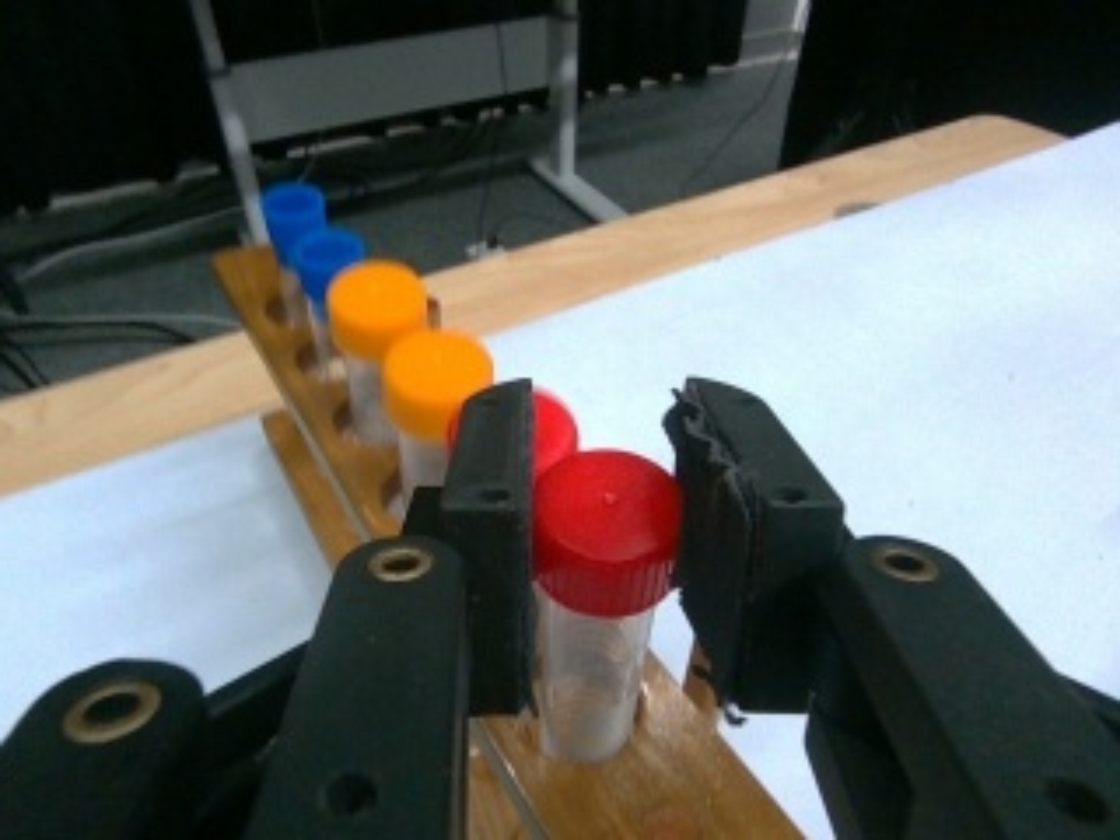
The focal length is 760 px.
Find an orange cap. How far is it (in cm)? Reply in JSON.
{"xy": [439, 365], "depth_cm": 14.0}
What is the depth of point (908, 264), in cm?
41.8
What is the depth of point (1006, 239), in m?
0.437
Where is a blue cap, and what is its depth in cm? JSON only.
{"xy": [292, 201], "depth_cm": 20.5}
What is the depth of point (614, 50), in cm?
227.8
